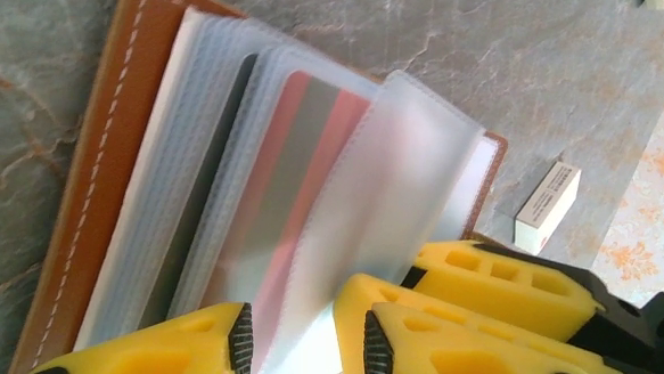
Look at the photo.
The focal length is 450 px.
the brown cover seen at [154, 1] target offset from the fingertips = left 2.7 centimetres, then up 6.3 centimetres, then forward 1.0 centimetres
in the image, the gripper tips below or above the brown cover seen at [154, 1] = below
